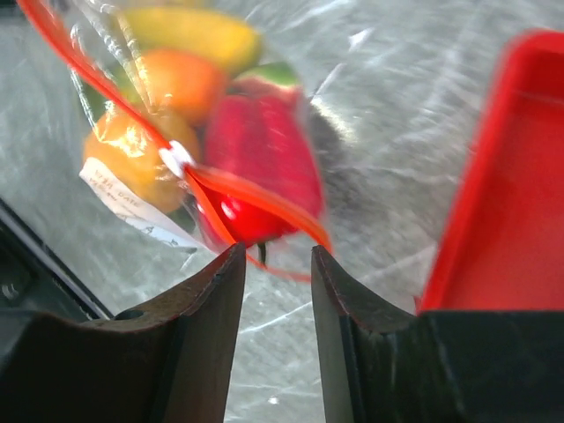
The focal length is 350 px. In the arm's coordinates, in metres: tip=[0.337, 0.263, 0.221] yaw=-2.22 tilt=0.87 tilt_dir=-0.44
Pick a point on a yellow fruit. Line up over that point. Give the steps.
Yellow fruit: at (118, 141)
Going straight down, the gripper lands at: (337, 222)
Offset right in the image ≈ -0.086 m
Offset up in the image ≈ 0.053 m
Image right, in the arm's axes = (cos(yaw), sin(yaw)) = (cos(-2.22), sin(-2.22)) = (-0.605, -0.797)
Image up, in the arm's axes = (-sin(yaw), cos(yaw)) = (0.797, -0.605)
Move = offset right × image right + offset up × image up = -0.086 × (-0.605, -0.797) + 0.053 × (0.797, -0.605) = (0.094, 0.036) m
New position = tip + move = (0.337, 0.263) + (0.094, 0.036) = (0.431, 0.299) m
Length of the move = √(0.094² + 0.036²) = 0.101 m
Lined up before the move (within 0.02 m)? 0.101 ≥ 0.02, so no
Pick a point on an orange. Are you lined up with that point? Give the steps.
Orange: at (181, 81)
Going straight down, the gripper lands at: (337, 222)
Offset right in the image ≈ -0.072 m
Offset up in the image ≈ 0.093 m
Image right, in the arm's axes = (cos(yaw), sin(yaw)) = (cos(-2.22), sin(-2.22)) = (-0.605, -0.797)
Image up, in the arm's axes = (-sin(yaw), cos(yaw)) = (0.797, -0.605)
Move = offset right × image right + offset up × image up = -0.072 × (-0.605, -0.797) + 0.093 × (0.797, -0.605) = (0.118, 0.001) m
New position = tip + move = (0.337, 0.263) + (0.118, 0.001) = (0.455, 0.264) m
Length of the move = √(0.118² + 0.001²) = 0.118 m
Lined up (within 0.02 m)? 0.118 ≥ 0.02, so no
